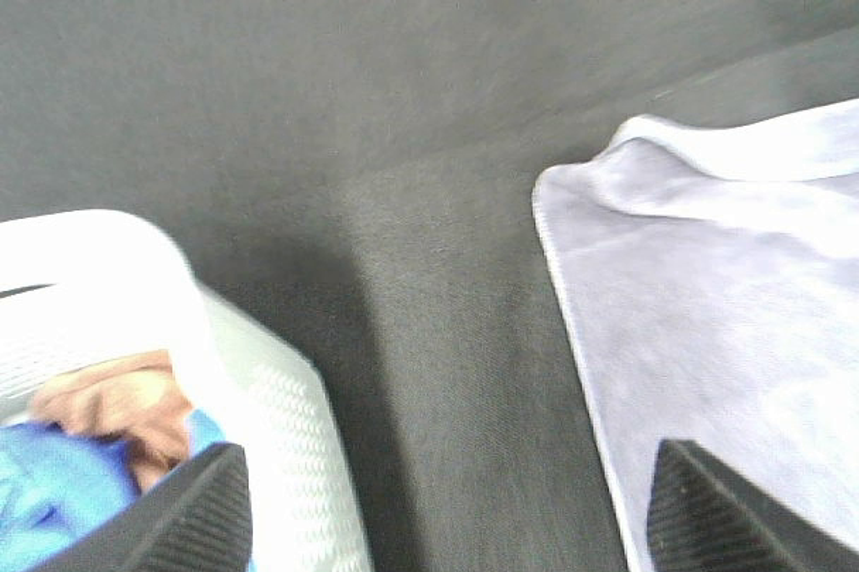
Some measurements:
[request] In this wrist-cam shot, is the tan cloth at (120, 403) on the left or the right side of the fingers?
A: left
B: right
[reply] A
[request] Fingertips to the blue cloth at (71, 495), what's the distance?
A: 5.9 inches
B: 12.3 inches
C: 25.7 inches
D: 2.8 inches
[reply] B
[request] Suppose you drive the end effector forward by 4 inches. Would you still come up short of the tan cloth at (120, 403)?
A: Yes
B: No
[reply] A
